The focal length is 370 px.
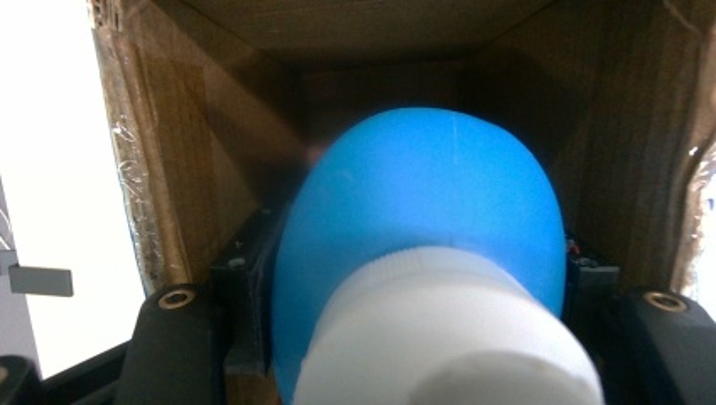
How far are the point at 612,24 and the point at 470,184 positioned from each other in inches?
2.03

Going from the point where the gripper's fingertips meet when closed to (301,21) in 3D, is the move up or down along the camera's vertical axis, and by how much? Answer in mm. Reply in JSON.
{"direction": "up", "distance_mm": 58}

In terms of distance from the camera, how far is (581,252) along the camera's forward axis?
0.080 m

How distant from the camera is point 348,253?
0.238 feet

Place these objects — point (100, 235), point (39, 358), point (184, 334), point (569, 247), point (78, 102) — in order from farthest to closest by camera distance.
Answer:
1. point (39, 358)
2. point (100, 235)
3. point (78, 102)
4. point (569, 247)
5. point (184, 334)

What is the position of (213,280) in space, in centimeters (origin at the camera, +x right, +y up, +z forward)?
(-2.9, -1.6, 7.3)

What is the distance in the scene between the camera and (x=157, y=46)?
0.067 m

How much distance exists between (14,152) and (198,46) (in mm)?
257

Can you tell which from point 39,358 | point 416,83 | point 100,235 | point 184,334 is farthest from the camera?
point 39,358

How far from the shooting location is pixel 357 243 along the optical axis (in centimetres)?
7.2

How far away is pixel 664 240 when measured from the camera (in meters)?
0.072

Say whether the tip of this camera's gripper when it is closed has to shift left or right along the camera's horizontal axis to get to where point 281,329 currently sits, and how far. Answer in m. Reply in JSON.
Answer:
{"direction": "left", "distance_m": 0.026}

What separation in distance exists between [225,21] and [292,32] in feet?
0.058

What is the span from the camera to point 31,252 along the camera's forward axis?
263 millimetres

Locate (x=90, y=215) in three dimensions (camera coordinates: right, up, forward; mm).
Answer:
(-188, -8, 255)

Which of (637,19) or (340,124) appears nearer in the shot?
(637,19)

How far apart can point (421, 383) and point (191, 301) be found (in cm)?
4.6

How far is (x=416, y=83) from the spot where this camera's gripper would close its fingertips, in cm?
12.7

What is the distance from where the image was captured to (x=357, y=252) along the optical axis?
72 millimetres

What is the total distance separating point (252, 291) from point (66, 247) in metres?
0.266

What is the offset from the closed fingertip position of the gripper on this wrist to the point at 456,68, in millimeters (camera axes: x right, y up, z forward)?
(47, 85, 96)

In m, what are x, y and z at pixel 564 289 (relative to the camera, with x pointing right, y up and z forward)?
(0.045, -0.019, 0.080)

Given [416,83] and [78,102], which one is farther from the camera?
[78,102]

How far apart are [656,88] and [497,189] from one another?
0.036 metres

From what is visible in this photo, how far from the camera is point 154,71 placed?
66 mm

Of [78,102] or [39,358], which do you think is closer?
[78,102]

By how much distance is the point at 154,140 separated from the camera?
0.213 feet
